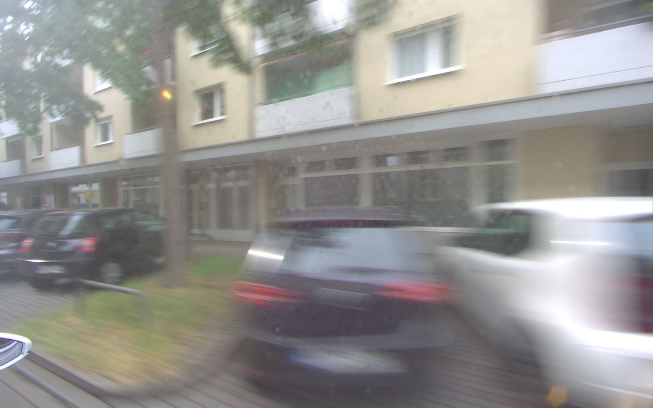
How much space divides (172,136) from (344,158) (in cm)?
616

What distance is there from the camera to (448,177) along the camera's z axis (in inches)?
346

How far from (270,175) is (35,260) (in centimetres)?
744

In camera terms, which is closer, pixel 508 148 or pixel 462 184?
pixel 462 184

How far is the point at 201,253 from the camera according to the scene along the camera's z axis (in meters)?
10.0

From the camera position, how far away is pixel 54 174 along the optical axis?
18.0 metres

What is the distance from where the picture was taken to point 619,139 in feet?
26.3

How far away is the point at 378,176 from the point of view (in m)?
9.81

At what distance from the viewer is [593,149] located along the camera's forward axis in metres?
7.23

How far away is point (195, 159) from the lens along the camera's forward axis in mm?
11877

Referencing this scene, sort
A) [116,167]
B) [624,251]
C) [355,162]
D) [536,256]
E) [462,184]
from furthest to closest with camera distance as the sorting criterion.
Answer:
[116,167] → [355,162] → [462,184] → [536,256] → [624,251]

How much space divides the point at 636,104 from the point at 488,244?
447cm

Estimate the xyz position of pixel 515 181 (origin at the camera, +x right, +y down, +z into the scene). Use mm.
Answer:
(4509, -665, 7978)

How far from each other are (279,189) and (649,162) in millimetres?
10632

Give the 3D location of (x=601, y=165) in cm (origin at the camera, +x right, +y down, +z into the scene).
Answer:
(588, -93, 716)

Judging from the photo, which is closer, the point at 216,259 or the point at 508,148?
the point at 216,259

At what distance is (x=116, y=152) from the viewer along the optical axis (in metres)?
17.3

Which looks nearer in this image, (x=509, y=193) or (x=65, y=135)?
(x=509, y=193)

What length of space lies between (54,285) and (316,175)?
7.12 m

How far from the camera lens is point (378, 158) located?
32.3 feet

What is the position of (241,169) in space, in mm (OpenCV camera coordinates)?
(-3766, -1738, 14720)

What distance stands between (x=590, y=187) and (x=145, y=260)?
386 inches

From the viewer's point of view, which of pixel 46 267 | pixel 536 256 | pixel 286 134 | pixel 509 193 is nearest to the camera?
pixel 536 256
